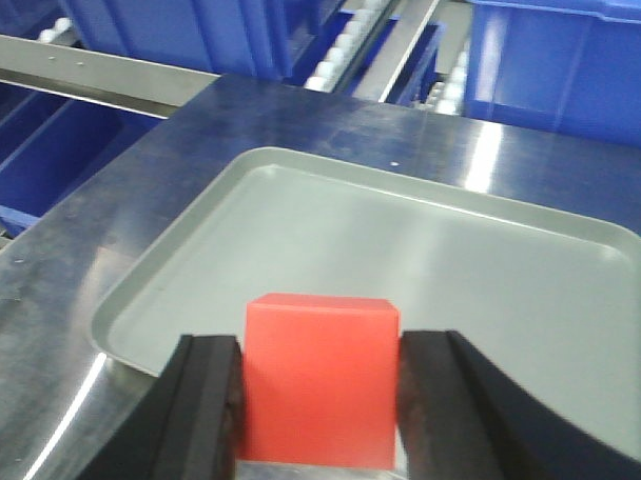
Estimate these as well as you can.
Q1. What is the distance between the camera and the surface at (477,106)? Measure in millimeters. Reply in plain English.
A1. In camera coordinates, the surface at (477,106) has a depth of 532 millimeters.

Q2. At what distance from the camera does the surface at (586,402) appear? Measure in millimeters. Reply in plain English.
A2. The surface at (586,402) is at a depth of 306 millimeters.

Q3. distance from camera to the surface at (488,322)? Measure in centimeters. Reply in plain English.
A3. The camera is separated from the surface at (488,322) by 34.6 centimeters.

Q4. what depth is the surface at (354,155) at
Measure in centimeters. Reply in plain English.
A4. The surface at (354,155) lies at roughly 48.0 centimeters from the camera.

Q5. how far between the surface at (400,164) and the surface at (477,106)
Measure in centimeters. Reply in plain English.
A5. Measured in 3D, the distance from the surface at (400,164) to the surface at (477,106) is 13.1 centimeters.

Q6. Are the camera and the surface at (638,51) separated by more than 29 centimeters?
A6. Yes.

